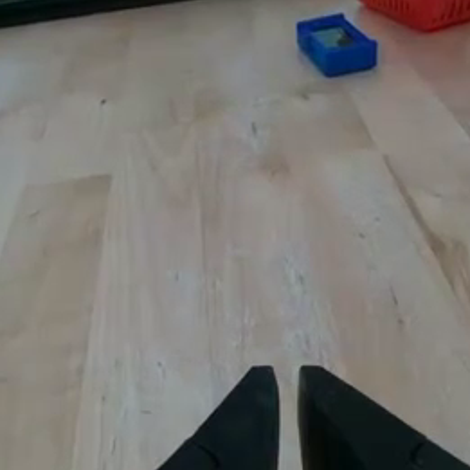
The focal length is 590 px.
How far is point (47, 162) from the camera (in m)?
0.328
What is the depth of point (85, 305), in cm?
23.7
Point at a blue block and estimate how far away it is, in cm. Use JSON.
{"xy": [337, 45], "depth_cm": 37.6}
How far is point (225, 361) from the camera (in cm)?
20.7
